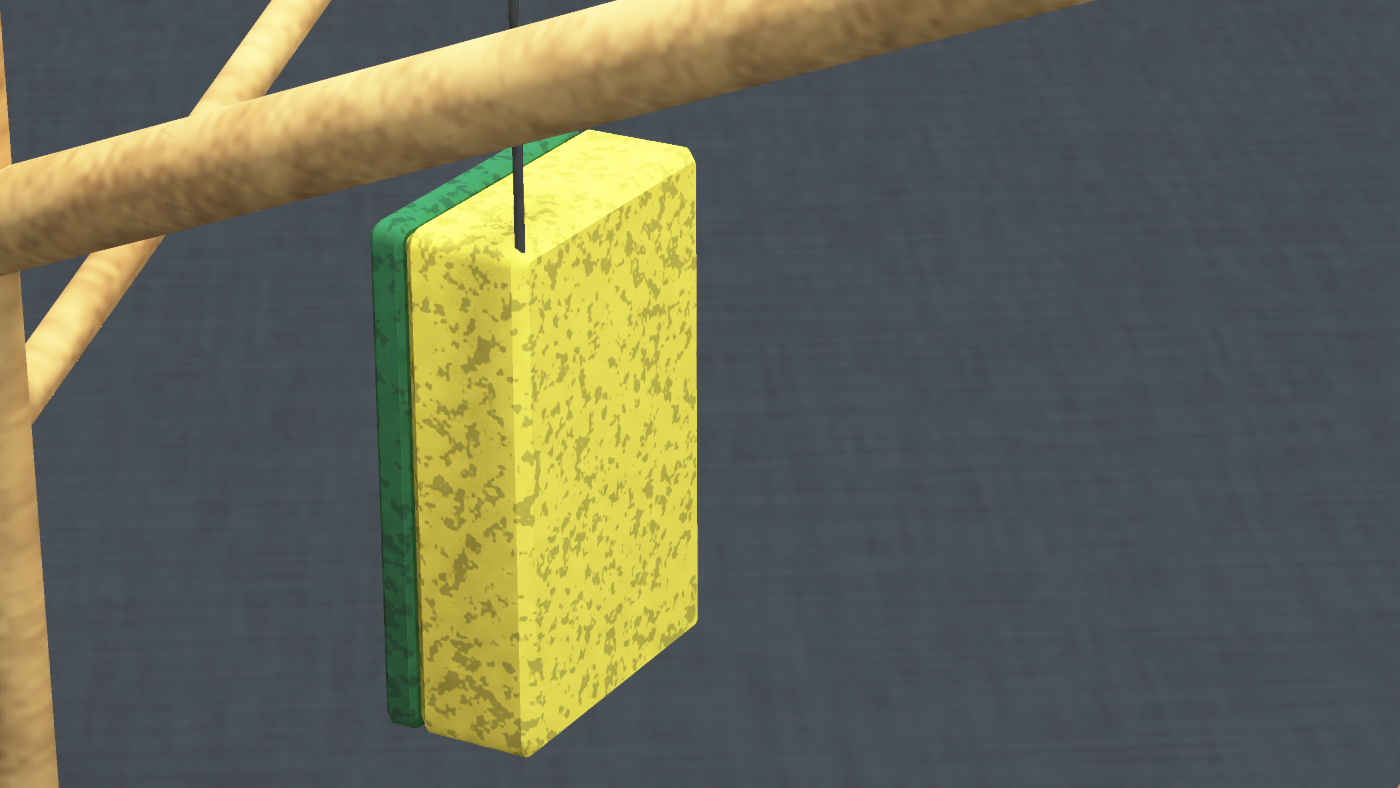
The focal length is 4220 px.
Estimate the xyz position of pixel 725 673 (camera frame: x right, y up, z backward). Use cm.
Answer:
(0.5, -5.7, -86.0)

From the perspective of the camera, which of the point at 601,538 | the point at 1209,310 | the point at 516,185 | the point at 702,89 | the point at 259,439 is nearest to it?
the point at 702,89

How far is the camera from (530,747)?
0.68 meters

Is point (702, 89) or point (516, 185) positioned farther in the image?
point (516, 185)

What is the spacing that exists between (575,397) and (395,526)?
3.6 cm

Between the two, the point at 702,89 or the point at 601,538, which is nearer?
the point at 702,89

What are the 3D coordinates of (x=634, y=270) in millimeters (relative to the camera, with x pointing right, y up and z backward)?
(-10, 20, -677)

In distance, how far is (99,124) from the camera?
1168mm

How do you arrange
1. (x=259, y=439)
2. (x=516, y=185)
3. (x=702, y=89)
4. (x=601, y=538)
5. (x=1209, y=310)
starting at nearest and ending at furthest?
(x=702, y=89)
(x=516, y=185)
(x=601, y=538)
(x=259, y=439)
(x=1209, y=310)

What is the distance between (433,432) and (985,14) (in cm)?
24.1

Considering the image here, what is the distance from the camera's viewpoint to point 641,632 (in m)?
0.70

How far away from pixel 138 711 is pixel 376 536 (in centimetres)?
9.2

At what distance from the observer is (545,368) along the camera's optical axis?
0.66m

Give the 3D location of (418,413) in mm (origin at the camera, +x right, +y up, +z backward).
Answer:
(-44, -3, -664)

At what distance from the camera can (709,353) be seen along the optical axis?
3.329ft

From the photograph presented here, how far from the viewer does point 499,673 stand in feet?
2.21

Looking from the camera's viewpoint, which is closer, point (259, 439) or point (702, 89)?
point (702, 89)

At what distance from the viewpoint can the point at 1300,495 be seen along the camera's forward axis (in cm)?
93.7

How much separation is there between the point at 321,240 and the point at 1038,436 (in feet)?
0.71

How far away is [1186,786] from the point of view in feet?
2.67

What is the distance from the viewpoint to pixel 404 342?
26.04 inches

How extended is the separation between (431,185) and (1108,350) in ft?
0.68

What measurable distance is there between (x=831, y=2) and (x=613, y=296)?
0.23m
